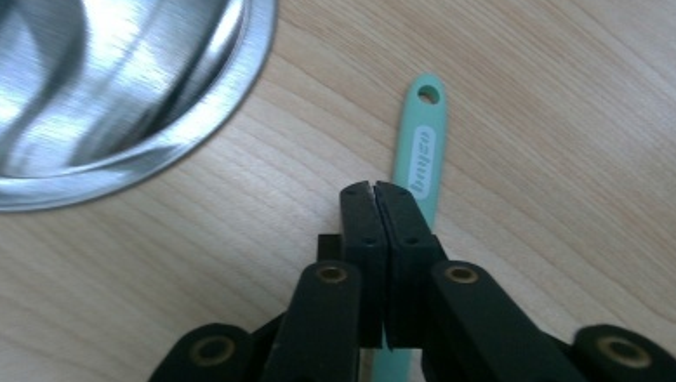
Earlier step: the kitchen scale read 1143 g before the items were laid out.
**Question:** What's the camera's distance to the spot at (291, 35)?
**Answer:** 13.1 centimeters

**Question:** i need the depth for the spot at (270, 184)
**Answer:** 11.7 centimeters

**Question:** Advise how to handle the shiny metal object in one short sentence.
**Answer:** Grip it gently by its rim so the smooth metal doesn't slip or get scratched.

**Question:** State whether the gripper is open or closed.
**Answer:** The gripper is closed.

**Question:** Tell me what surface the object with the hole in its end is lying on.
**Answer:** on the wooden surface

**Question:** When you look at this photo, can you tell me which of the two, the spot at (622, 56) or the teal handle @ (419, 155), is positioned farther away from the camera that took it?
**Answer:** the spot at (622, 56)

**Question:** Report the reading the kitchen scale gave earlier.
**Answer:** 1143 g

